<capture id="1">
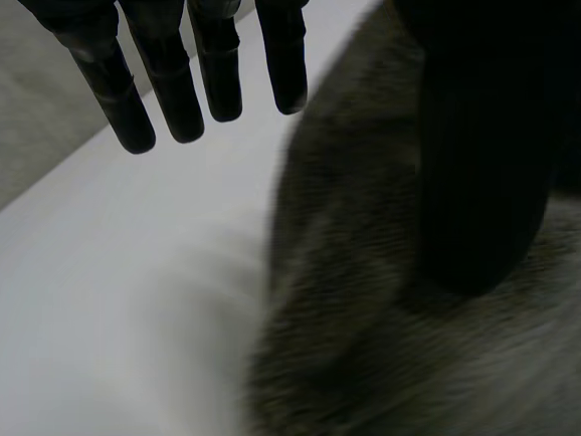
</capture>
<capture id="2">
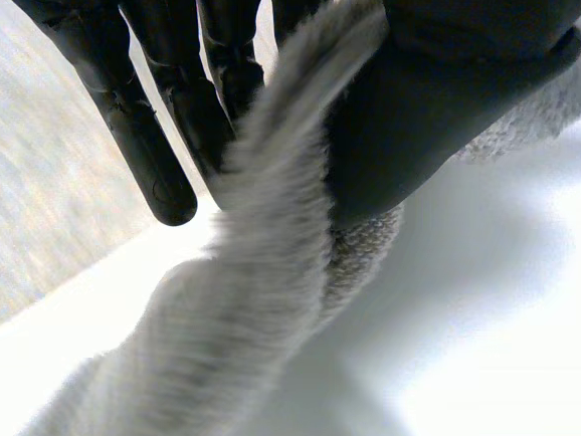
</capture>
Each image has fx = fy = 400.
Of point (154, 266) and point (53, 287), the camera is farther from point (53, 287).
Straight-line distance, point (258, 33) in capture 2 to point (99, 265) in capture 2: 47.1 cm.
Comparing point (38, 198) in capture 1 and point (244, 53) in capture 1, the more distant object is point (244, 53) in capture 1.
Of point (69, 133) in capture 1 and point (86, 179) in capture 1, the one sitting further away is point (69, 133) in capture 1.
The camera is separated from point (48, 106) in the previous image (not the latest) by 56.0 cm.
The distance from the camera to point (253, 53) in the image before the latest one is 61.3 cm.
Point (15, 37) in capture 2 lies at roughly 52.5 cm from the camera.
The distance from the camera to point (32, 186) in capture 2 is 56.8 cm.
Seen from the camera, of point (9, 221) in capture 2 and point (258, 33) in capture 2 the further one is point (258, 33) in capture 2.
